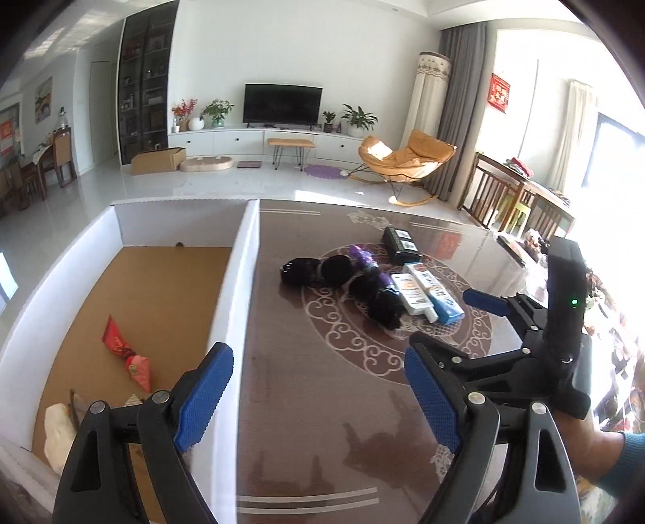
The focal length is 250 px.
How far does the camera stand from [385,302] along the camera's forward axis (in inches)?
11.99

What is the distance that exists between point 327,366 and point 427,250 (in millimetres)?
388

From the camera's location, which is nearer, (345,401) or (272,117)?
(345,401)

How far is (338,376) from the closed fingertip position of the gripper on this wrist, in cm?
14.7

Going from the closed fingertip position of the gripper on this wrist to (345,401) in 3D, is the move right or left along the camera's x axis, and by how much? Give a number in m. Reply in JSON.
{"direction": "right", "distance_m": 0.031}

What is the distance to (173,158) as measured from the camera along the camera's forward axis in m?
2.02

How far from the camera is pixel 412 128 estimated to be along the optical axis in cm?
239.7

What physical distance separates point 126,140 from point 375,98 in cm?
307.7

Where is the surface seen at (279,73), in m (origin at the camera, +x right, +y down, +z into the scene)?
(-0.394, -2.264, 2.013)

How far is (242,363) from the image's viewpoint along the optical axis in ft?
0.83

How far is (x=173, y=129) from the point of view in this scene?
213.2 cm

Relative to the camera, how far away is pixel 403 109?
7.785 ft

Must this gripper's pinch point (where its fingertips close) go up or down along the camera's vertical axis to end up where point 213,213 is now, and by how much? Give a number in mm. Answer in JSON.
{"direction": "up", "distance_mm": 148}

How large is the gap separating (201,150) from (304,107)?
4.072ft

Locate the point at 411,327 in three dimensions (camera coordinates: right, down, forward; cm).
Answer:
(12.1, 6.2, 29.5)

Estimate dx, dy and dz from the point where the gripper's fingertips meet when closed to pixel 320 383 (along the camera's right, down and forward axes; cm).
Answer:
(0.5, 7.6, 11.7)

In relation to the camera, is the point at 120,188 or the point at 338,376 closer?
the point at 338,376

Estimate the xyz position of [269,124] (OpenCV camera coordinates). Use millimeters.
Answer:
(-520, -1750, 2384)

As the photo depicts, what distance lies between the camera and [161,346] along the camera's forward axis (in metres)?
0.26

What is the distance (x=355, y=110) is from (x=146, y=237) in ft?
9.36

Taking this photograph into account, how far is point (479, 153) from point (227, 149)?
2.73m

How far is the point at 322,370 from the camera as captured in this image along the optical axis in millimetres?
261

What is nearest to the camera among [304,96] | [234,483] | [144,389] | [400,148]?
[234,483]

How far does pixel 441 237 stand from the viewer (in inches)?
23.13

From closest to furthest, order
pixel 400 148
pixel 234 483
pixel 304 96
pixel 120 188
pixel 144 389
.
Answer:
pixel 234 483
pixel 144 389
pixel 120 188
pixel 304 96
pixel 400 148

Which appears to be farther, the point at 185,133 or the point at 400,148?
the point at 400,148

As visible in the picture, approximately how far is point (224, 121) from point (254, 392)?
297.0 centimetres
